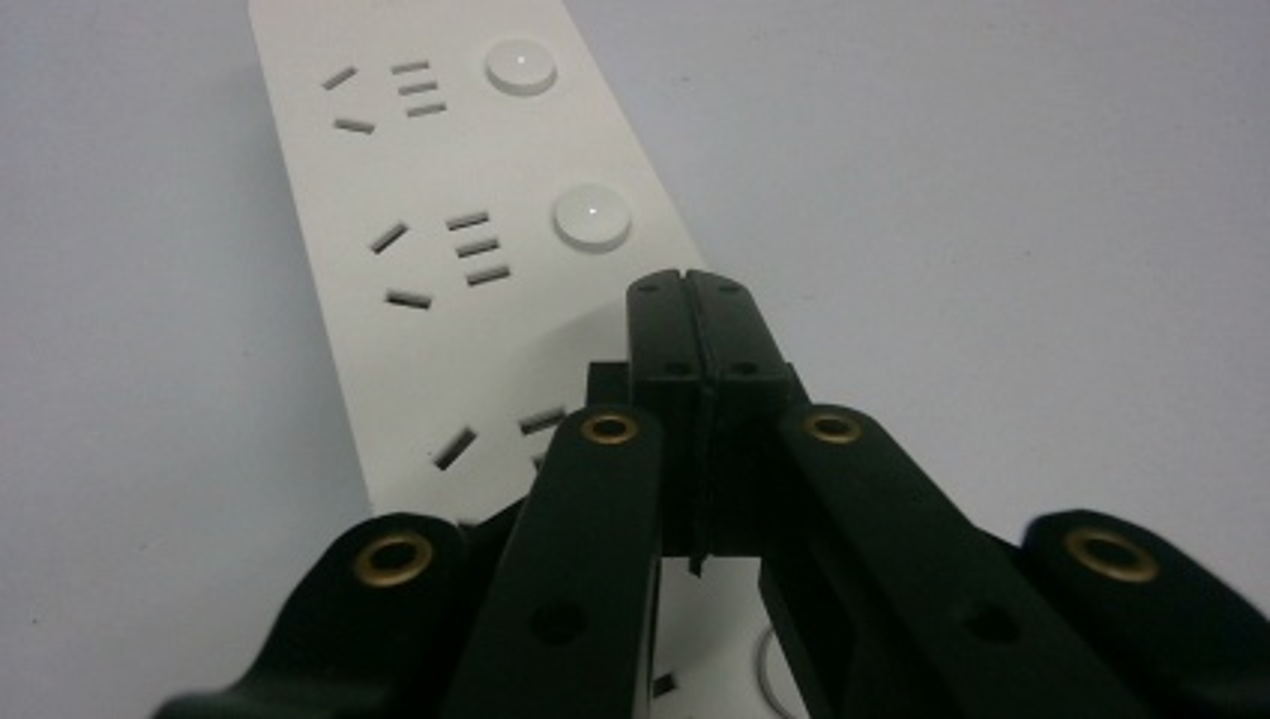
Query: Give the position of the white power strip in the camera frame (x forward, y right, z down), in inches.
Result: (4.6, -1.4, -0.9)
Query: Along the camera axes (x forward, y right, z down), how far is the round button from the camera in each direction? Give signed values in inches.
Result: (4.7, -0.3, -1.0)
